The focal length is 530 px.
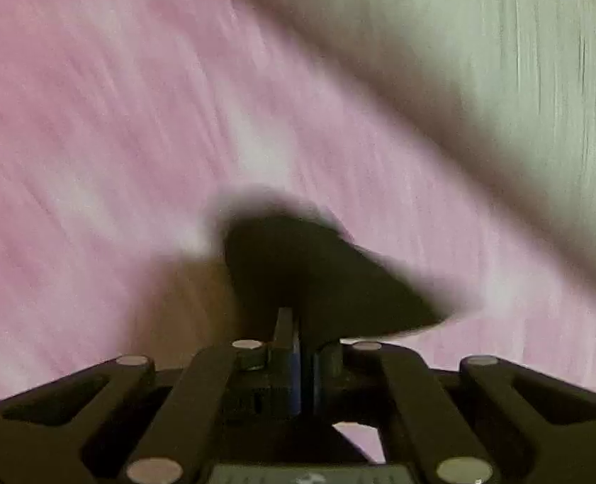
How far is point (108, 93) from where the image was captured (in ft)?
1.097

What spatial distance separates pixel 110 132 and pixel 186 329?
0.137 meters

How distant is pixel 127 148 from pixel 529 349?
1.311 feet

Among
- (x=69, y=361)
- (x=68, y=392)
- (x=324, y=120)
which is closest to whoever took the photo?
(x=68, y=392)

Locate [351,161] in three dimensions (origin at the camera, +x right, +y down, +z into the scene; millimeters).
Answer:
(44, -66, 427)

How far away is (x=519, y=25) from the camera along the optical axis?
49.0 centimetres

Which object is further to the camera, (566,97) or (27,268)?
(566,97)

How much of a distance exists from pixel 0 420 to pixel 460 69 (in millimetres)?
420

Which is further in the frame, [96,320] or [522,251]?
[522,251]

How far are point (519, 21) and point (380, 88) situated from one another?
0.198 meters

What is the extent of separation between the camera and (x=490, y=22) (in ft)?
1.497

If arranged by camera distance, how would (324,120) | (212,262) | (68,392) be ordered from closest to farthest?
(68,392) < (212,262) < (324,120)

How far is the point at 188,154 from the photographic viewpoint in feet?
1.157

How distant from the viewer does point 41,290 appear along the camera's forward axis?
0.279 meters

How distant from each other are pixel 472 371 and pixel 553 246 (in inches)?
18.69

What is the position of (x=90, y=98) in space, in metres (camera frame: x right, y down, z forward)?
(-0.141, -0.094, 0.327)

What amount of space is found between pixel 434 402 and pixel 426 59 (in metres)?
0.382

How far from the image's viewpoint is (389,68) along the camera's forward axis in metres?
0.426

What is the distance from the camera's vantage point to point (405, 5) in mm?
397

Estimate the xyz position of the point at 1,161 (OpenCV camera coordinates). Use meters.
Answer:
(-0.183, -0.047, 0.285)

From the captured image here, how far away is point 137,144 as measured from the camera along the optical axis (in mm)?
336

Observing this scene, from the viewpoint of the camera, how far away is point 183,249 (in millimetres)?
331

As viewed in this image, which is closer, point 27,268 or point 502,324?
point 27,268
